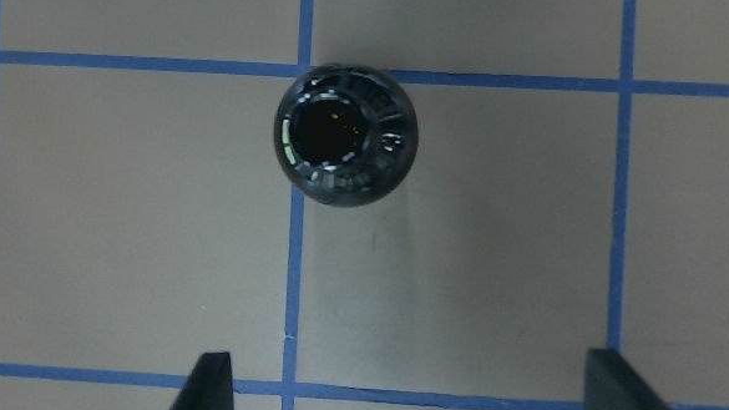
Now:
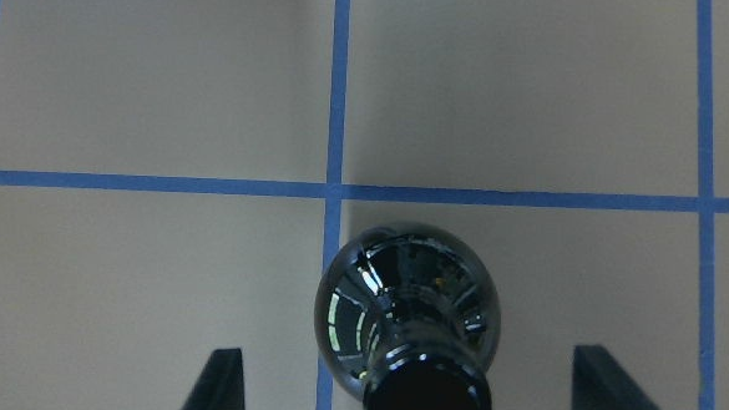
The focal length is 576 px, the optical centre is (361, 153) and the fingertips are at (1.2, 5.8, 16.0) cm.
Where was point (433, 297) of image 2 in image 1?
[359, 105]
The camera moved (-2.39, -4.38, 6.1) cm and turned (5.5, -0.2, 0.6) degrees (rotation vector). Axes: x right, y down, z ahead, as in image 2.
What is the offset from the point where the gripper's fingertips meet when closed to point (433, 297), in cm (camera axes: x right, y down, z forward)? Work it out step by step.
Same point in image 1: (359, 105)
Lens distortion: small
With the camera's turn undone = (359, 105) rotated by (-5.5, 0.2, -0.6) degrees = (361, 160)
Shift in y = 160 - 297 = -137 px
Pixels from centre = 160 - 153 = 7 px
Depth = (focal length × move down - pixels from centre × move ahead) / shift = (576 × (-4.38) - 7 × 6.1) / (-137) = (-2522.88 - 42.7) / (-137) = -2565.58 / (-137) = 18.7 cm
Right of the camera = (x - centre x) × depth / focal length = (433 - 361) × 18.7 / 576 = 2.3 cm
Down from the camera = (y - centre y) × depth / focal length = (297 - 153) × 18.7 / 576 = 4.7 cm
From the fingertips = (right, down, depth) - fingertips = (2.3, 4.7, 18.7) - (1.2, 5.8, 16.0) = (1.1, -1.1, 2.7) cm
Between the fingers? no
